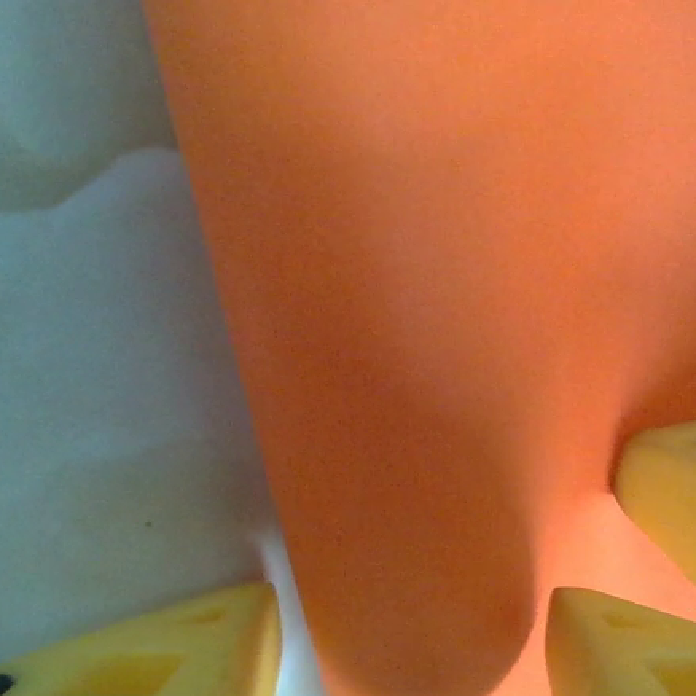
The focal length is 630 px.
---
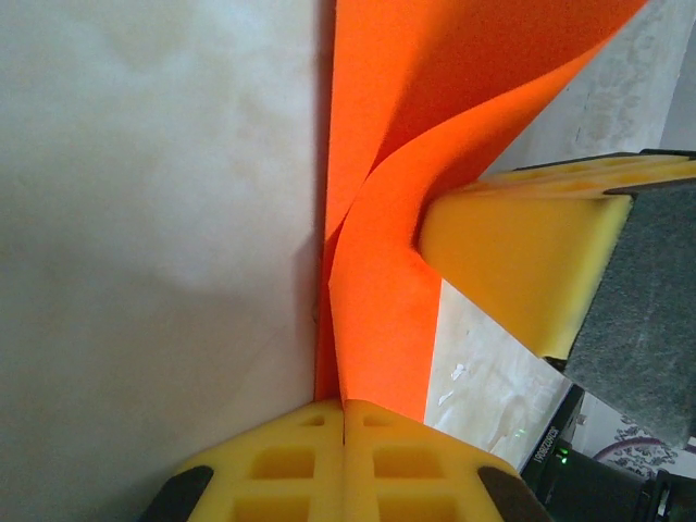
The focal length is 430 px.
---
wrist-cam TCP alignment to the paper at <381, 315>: 1 cm right, 2 cm up
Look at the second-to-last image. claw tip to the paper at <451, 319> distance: 4 cm
